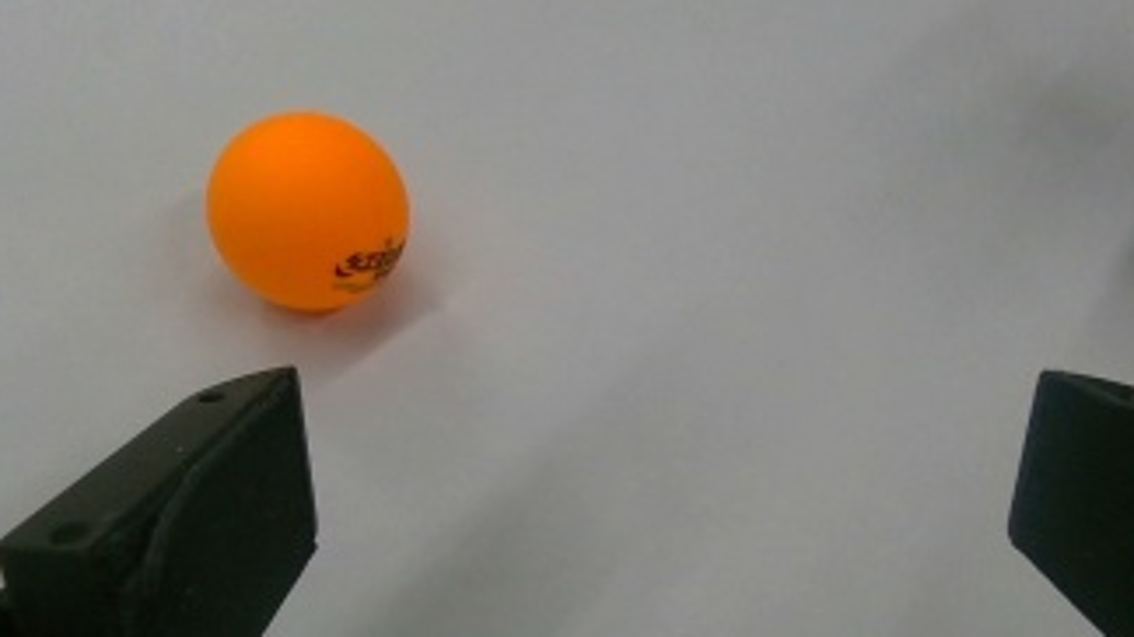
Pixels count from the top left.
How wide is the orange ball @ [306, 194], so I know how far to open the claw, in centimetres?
A gripper closing on the orange ball @ [306, 194] needs an opening of about 3.9 cm.
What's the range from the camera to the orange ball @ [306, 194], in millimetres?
In camera coordinates, the orange ball @ [306, 194] has a depth of 144 mm.
